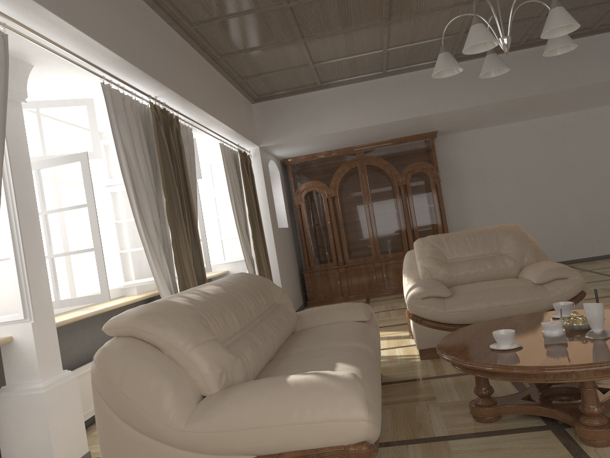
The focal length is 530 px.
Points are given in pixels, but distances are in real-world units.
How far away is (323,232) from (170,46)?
452cm

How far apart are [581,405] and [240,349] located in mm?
1496

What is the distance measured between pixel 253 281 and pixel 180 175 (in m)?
1.27

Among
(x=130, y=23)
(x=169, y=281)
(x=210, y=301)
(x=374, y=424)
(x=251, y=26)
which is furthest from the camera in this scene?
(x=251, y=26)

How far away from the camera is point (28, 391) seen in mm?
2753

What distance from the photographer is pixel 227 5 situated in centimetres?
401

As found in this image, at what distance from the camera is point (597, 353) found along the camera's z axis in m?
2.22

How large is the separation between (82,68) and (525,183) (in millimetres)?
7009

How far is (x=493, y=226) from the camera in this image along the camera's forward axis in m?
4.71

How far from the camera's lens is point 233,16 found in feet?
13.8

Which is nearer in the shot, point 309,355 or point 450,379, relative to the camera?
point 309,355

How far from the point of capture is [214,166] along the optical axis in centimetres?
684

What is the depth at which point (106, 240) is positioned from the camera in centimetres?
471

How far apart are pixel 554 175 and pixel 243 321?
7.00 meters

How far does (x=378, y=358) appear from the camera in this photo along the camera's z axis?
2.87 meters

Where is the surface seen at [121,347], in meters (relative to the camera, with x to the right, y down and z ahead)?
(-0.69, 0.45, 2.00)

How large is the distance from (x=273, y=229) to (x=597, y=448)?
194 inches

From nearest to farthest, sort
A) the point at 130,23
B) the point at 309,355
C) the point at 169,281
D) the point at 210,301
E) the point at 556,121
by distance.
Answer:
the point at 210,301 < the point at 309,355 < the point at 130,23 < the point at 169,281 < the point at 556,121

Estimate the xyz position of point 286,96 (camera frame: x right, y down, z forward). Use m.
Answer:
(-0.24, -1.67, 6.66)

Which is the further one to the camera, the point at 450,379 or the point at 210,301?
the point at 450,379

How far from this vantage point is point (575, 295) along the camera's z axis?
3847 mm

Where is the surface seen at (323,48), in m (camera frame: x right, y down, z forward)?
(0.19, -1.81, 5.30)

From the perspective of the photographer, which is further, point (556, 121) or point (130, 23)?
point (556, 121)
